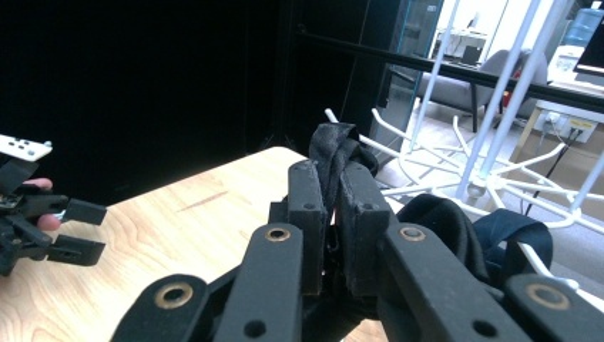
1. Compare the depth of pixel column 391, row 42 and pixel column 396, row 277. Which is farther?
pixel column 391, row 42
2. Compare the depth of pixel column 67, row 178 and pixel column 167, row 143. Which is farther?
pixel column 167, row 143
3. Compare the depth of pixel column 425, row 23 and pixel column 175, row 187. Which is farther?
pixel column 425, row 23
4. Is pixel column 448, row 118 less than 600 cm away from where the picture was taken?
yep
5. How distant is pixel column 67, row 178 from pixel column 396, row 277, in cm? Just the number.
116.3
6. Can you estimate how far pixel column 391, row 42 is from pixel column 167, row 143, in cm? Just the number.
99.0
